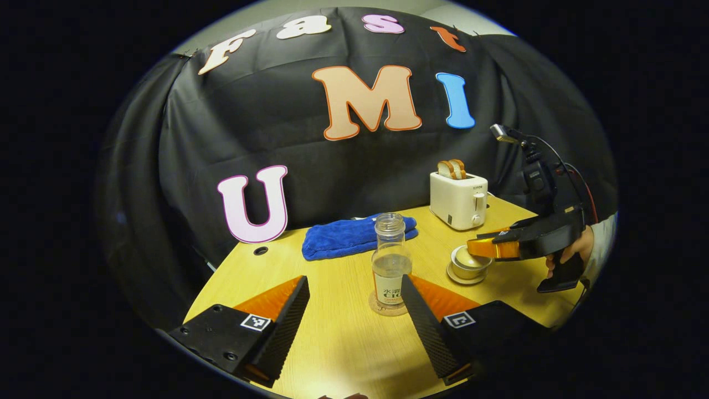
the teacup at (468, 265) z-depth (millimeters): 243
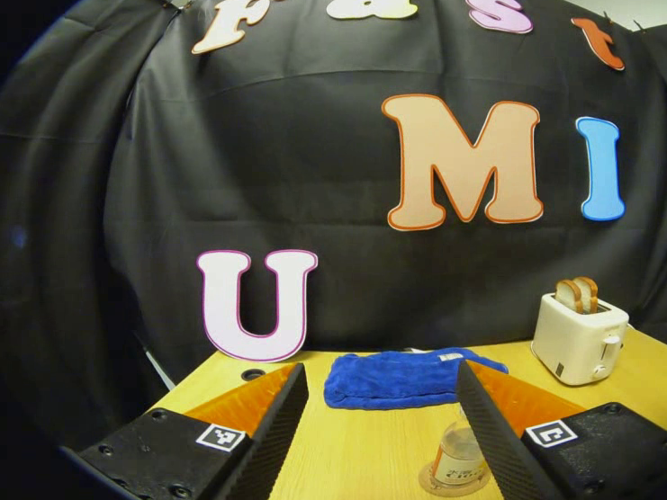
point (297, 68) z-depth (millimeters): 508
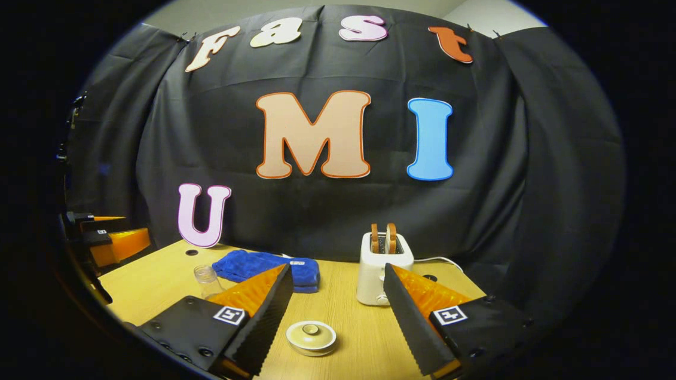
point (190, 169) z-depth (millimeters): 659
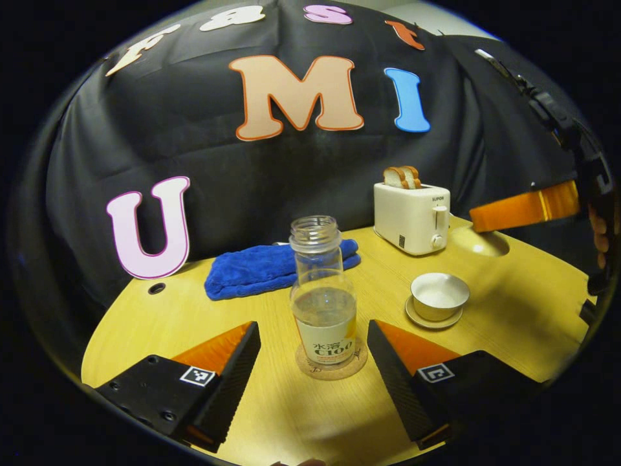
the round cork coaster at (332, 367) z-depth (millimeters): 176
